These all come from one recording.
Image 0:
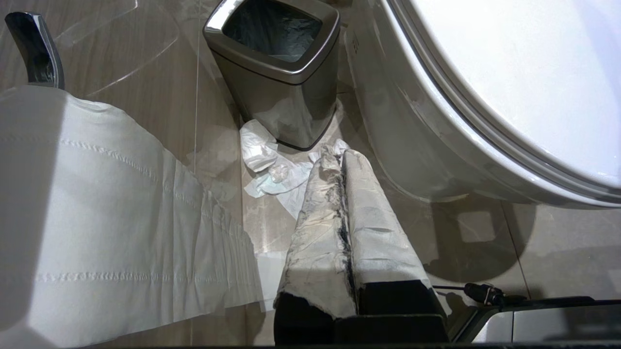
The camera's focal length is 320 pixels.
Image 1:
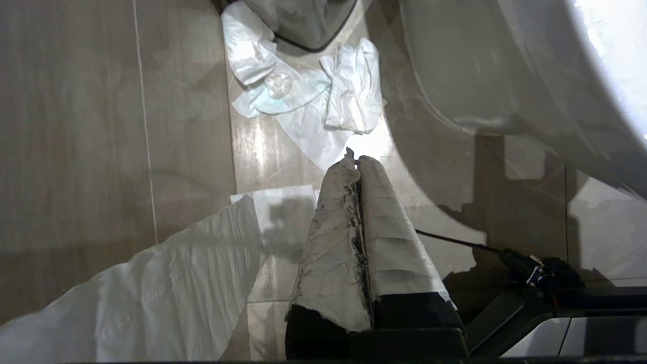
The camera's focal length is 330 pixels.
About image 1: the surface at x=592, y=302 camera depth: 40.2cm.
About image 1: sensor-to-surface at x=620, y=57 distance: 26.6cm.
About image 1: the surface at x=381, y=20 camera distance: 62.9cm.
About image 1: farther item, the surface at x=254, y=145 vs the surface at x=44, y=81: The surface at x=254, y=145.
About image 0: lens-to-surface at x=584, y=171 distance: 38.8cm.
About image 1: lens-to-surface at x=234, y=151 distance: 64.5cm.
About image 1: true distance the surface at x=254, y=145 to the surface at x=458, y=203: 41.5cm.
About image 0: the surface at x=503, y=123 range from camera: 40.1cm.
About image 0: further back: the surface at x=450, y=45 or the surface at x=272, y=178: The surface at x=272, y=178.
